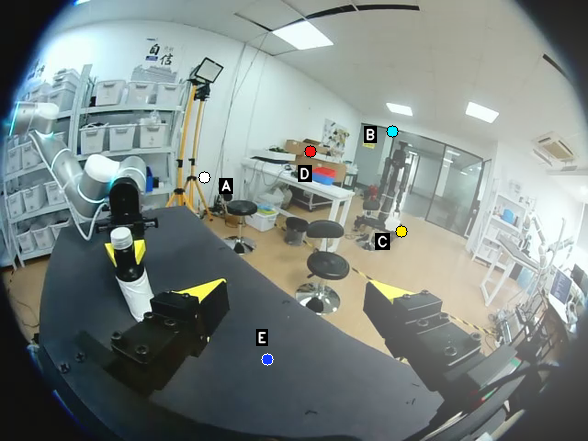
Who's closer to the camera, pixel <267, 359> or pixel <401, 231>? pixel <267, 359>
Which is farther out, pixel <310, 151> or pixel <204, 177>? pixel <310, 151>
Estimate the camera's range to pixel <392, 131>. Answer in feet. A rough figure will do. 15
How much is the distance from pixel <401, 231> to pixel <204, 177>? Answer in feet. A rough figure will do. 12
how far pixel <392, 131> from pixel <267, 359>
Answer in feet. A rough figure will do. 19
